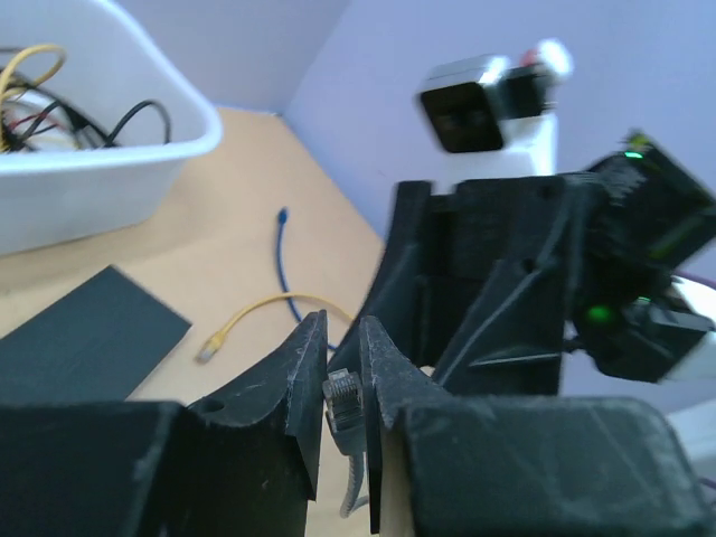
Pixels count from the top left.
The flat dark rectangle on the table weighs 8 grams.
<question>Under 15 cm from the camera, the surface at column 120, row 397?</question>
<answer>nope</answer>
<question>The surface at column 583, row 279 nearer to the lens than the surface at column 19, row 374?</question>
<answer>yep</answer>
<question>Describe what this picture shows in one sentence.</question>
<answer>A dark gripper holds a small cable connector above a tan table with a blue cable, a yellow cable, a flat dark rectangle and a white bin of cables, while a black robot arm is seen at the right.</answer>
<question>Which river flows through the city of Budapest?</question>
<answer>The Danube</answer>
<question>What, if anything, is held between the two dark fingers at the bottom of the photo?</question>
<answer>The fingers are holding a small connector on the end of a thin, pale cable.</answer>
<question>is the plug at column 344, row 398 further away than 30 cm from cam</question>
<answer>nope</answer>
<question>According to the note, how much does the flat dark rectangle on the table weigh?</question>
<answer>It weighs 8 grams.</answer>
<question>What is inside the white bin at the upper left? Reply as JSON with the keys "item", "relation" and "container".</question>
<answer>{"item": "cables", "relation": "in", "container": "white bin"}</answer>
<question>Depth comparison between the surface at column 555, row 355 and the surface at column 643, row 18: which is farther?</question>
<answer>the surface at column 643, row 18</answer>
